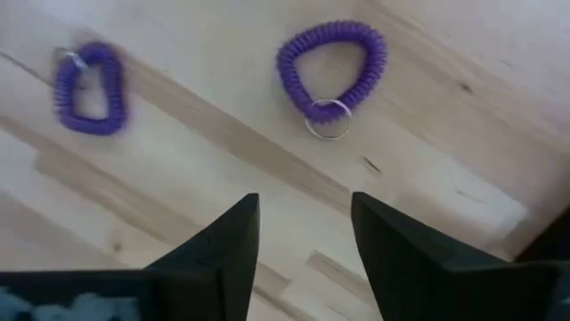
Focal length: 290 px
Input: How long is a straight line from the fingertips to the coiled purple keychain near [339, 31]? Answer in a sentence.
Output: The Euclidean distance from the gripper fingertips to the coiled purple keychain near [339, 31] is 8.8 cm.
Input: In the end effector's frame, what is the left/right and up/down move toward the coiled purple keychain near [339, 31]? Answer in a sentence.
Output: The in-plane displacement from the gripper axis to the coiled purple keychain near [339, 31] amounts to 1.7 cm right and 6.5 cm up.
